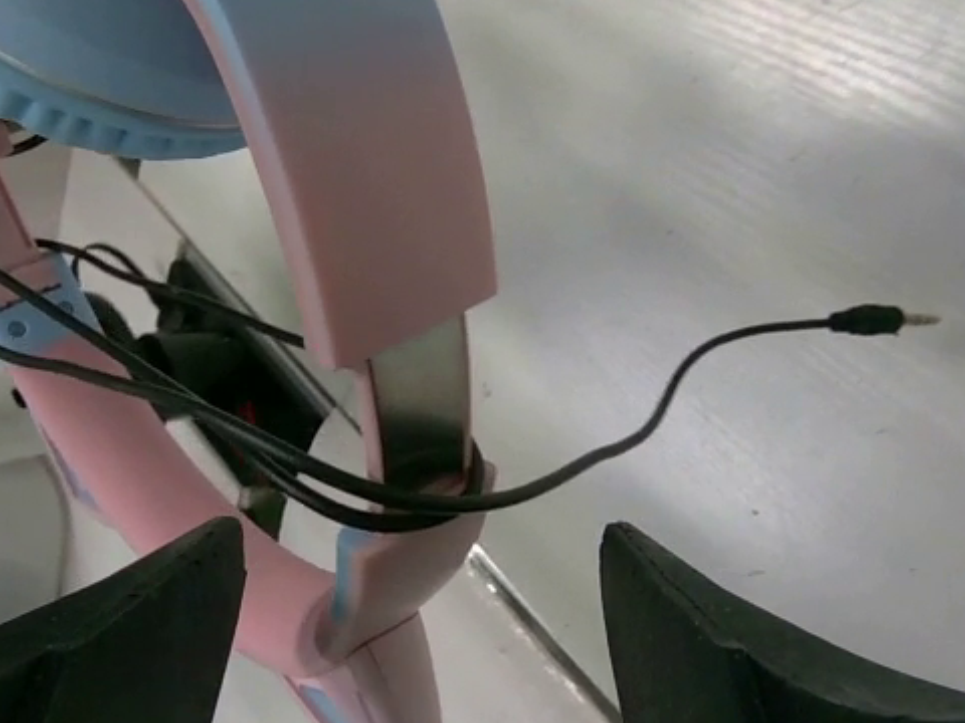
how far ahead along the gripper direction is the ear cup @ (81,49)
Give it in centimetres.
0.6 cm
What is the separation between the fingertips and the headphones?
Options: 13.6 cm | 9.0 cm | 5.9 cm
9.0 cm
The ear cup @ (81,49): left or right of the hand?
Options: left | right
left
